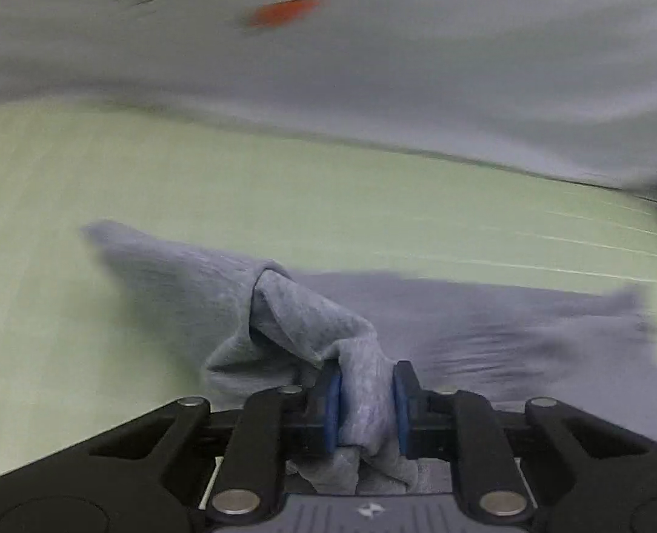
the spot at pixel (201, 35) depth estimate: 37.8 cm.
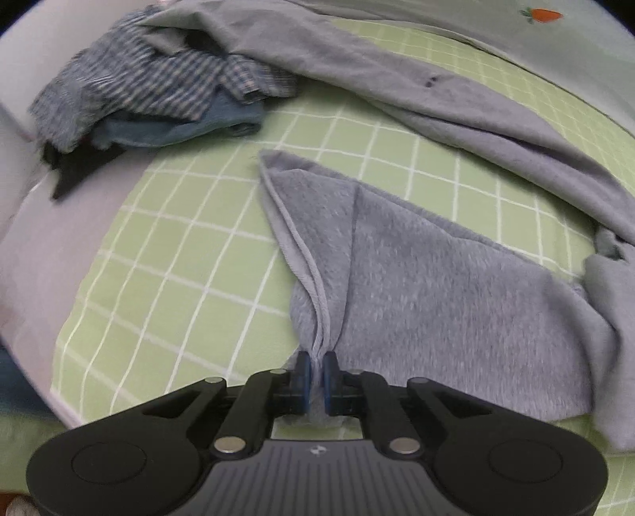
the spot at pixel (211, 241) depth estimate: 21.1 cm.
